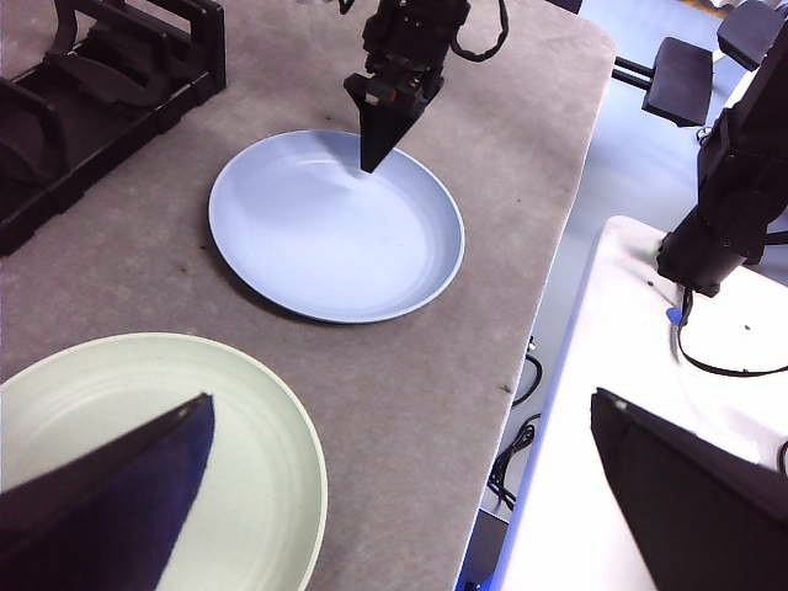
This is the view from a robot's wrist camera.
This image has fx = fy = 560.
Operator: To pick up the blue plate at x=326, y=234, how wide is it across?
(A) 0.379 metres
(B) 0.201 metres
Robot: (B)
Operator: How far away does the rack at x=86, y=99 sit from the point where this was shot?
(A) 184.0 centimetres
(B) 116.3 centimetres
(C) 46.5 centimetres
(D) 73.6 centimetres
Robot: (C)
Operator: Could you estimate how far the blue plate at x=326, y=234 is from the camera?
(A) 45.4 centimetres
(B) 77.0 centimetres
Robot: (A)
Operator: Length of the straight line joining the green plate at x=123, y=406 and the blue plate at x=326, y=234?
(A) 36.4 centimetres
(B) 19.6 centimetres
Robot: (B)
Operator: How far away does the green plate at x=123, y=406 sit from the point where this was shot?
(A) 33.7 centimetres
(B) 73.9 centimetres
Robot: (A)
